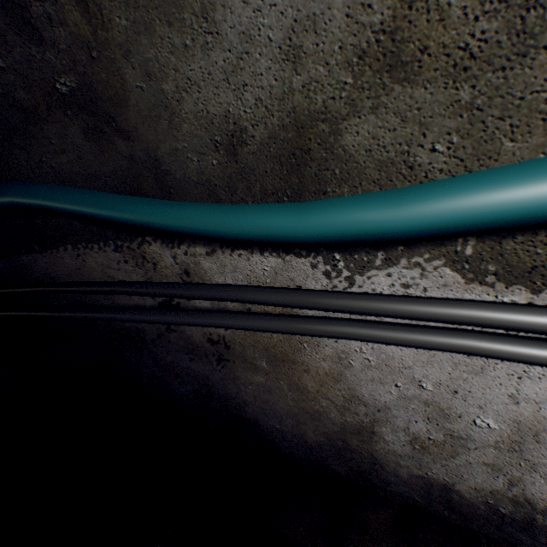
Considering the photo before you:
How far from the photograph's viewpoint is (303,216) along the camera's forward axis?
686mm

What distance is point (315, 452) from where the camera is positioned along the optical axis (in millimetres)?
1410

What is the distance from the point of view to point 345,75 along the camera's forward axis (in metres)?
0.62

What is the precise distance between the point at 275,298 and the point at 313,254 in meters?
0.19

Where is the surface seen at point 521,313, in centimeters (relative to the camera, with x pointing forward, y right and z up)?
(62, 56, -9)

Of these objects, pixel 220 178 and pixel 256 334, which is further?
pixel 256 334

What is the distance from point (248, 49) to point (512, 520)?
5.93 ft

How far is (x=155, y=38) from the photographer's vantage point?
2.44ft

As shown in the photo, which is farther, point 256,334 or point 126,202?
point 256,334

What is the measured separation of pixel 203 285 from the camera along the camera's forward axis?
106 cm

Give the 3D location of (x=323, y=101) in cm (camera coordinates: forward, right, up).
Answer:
(66, 12, 42)

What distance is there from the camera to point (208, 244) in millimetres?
1065

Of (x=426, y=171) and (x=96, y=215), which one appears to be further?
(x=96, y=215)

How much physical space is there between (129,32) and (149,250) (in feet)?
2.46

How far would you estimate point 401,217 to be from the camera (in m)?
0.57

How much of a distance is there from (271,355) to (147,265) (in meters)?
0.70

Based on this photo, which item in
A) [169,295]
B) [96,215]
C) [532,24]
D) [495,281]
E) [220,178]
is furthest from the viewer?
[169,295]

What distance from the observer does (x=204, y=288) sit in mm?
1055

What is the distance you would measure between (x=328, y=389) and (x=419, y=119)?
1000mm

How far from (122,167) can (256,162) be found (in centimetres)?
59

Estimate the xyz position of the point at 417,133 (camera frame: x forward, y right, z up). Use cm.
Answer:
(62, 32, 31)

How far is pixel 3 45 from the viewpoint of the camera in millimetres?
914

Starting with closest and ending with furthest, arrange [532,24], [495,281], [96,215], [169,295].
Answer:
1. [532,24]
2. [495,281]
3. [96,215]
4. [169,295]
